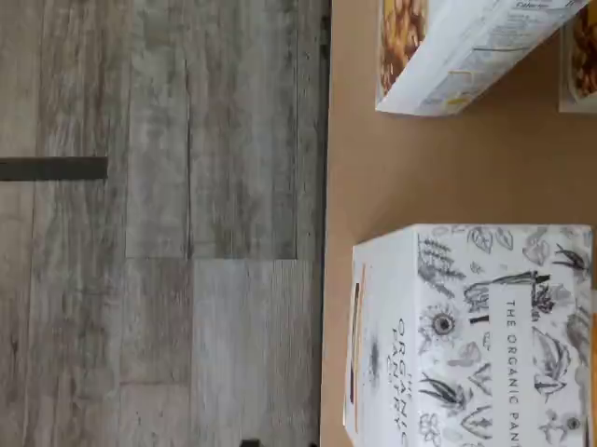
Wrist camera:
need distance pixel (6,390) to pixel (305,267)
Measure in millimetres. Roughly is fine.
251 millimeters

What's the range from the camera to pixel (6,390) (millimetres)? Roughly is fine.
438 millimeters

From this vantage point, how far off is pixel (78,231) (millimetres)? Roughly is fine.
448 millimeters

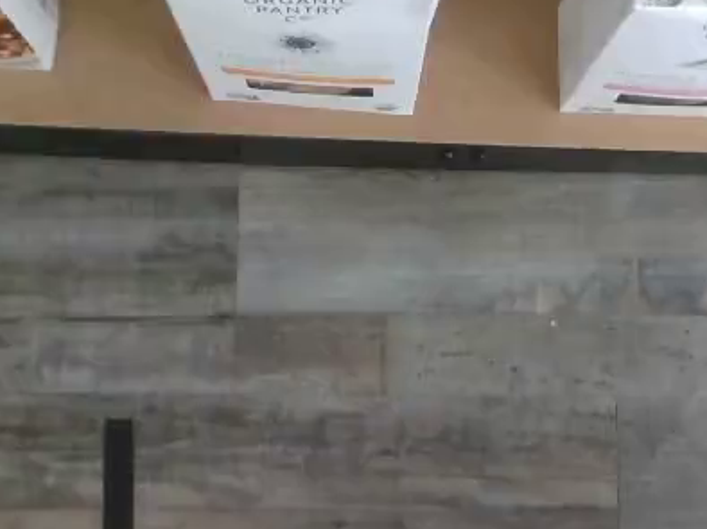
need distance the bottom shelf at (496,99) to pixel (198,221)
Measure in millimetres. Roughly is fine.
209 millimeters

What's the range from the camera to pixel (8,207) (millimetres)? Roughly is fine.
712 millimeters

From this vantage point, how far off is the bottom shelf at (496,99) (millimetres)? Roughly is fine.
647 millimeters

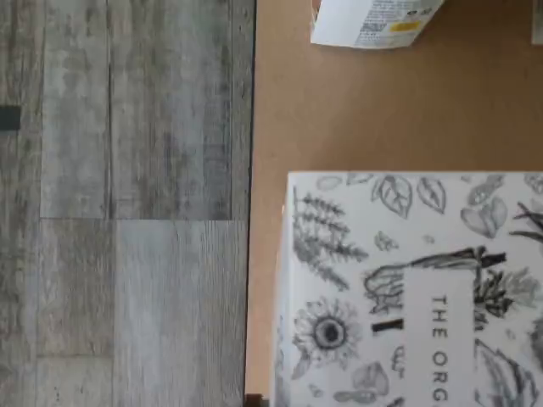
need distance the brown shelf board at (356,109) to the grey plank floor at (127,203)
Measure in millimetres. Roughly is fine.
177 millimeters

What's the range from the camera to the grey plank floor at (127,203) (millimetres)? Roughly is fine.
366 millimeters

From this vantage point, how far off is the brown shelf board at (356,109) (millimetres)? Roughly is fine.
296 millimeters

